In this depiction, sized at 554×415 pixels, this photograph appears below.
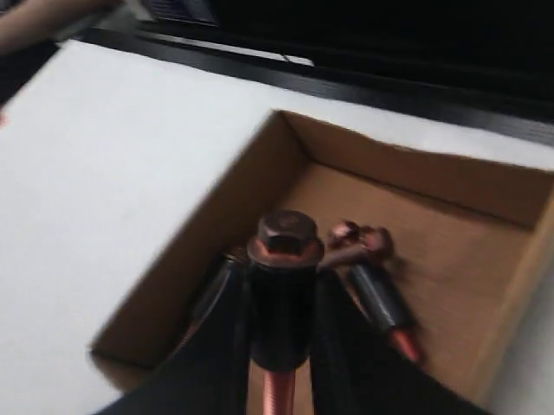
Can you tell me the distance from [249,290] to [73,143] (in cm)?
39.5

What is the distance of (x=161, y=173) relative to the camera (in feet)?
1.140

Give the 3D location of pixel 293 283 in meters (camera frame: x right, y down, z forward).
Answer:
(0.004, 0.023, 0.106)

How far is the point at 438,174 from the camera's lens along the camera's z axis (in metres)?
0.209

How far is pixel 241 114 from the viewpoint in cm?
34.7

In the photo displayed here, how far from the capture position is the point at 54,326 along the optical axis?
29.6 centimetres

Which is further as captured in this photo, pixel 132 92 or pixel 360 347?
pixel 132 92

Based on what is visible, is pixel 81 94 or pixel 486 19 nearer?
pixel 486 19

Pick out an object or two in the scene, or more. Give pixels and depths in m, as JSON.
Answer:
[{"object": "sleeved copper bolt", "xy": [281, 286], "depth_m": 0.106}]

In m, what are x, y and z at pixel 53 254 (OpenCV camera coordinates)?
(-0.182, 0.053, 0.345)

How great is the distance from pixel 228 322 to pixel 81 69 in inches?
21.48

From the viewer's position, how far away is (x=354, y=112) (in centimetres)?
29.2

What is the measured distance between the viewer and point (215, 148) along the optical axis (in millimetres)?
336

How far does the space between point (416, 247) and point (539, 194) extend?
6.0 cm

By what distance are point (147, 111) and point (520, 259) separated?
343mm

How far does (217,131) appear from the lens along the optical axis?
0.347m

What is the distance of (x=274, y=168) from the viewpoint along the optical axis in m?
0.266

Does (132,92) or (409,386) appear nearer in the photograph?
(409,386)
